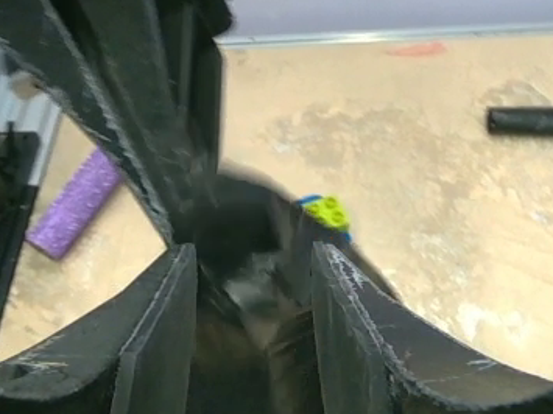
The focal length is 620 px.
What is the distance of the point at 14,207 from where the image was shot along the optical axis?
0.611m

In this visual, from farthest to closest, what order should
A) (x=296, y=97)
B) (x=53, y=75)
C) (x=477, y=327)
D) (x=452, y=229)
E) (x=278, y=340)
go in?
(x=296, y=97), (x=452, y=229), (x=477, y=327), (x=278, y=340), (x=53, y=75)

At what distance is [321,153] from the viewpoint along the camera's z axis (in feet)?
2.084

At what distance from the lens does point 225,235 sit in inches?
6.49

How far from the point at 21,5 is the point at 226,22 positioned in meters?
0.078

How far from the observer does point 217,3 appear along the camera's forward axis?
0.633 ft

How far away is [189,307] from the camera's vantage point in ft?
0.435

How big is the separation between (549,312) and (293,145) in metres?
0.288

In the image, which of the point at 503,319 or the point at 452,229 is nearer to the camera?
the point at 503,319

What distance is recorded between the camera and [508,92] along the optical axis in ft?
2.166

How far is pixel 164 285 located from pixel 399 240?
480mm

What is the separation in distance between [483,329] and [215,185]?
41.5 centimetres

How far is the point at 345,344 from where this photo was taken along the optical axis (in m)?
0.099

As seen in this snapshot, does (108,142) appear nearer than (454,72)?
Yes

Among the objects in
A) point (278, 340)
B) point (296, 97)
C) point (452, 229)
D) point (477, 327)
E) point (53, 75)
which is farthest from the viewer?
point (296, 97)

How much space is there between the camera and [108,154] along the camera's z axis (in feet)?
0.510

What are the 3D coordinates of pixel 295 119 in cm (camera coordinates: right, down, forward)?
(2.0, -9.6, 66.5)

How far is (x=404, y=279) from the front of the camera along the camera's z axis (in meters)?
0.551

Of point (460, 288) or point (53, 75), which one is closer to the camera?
point (53, 75)

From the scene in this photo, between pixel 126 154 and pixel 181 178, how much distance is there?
15 mm

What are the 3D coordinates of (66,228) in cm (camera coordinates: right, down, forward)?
(-20.1, 2.0, 57.9)

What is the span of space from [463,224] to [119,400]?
1.772ft

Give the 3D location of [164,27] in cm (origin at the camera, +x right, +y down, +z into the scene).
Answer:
(-3.2, -5.2, 17.3)
